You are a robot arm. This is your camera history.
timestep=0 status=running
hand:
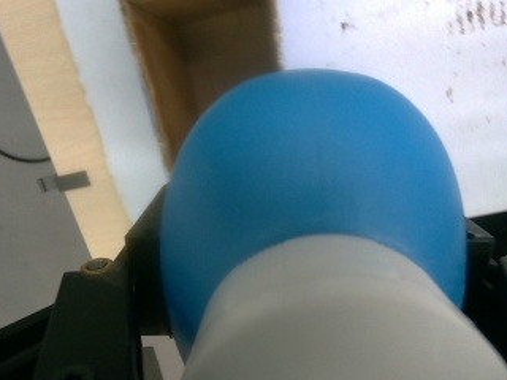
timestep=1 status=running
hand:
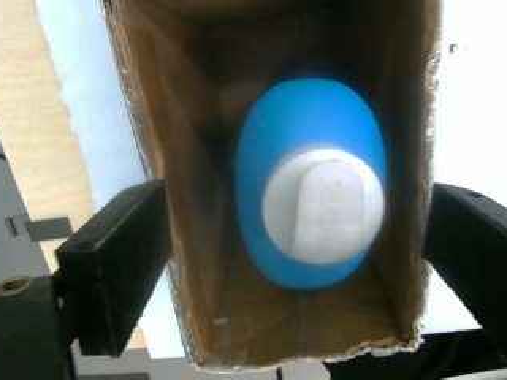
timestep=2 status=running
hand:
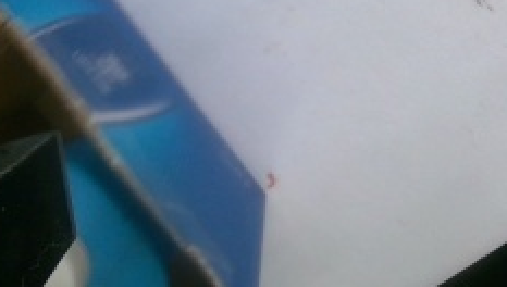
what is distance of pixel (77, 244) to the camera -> 17.6 cm
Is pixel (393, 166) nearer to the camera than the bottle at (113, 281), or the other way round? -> The bottle at (113, 281)
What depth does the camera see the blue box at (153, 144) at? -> 21.4 cm
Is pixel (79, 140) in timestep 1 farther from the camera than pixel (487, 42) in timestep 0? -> No
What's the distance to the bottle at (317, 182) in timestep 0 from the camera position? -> 7.6 cm
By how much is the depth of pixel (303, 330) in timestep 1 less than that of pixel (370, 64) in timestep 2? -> 16.5 cm
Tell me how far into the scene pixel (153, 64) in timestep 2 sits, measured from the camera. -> 29.8 cm
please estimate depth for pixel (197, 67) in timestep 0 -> 38.7 cm
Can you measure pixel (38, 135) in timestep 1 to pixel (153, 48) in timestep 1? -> 23.3 cm
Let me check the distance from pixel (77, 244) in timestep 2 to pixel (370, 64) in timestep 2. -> 22.6 cm
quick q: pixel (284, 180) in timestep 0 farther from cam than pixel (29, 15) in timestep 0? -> No
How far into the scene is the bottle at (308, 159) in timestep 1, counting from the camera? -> 8.2 cm
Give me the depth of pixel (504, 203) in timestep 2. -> 34.4 cm
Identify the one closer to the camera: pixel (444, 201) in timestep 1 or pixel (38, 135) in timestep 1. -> Pixel (444, 201) in timestep 1
